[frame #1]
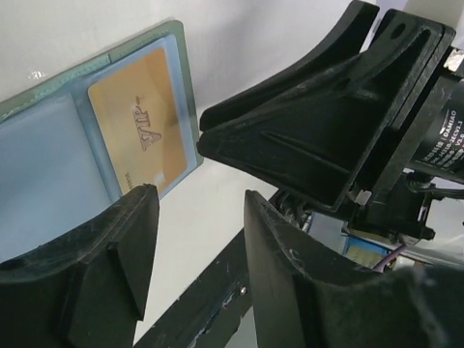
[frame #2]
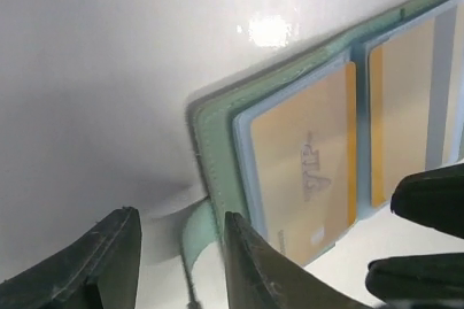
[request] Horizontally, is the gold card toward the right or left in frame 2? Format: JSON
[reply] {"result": "right"}
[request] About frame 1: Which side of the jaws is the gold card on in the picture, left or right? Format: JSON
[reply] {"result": "left"}
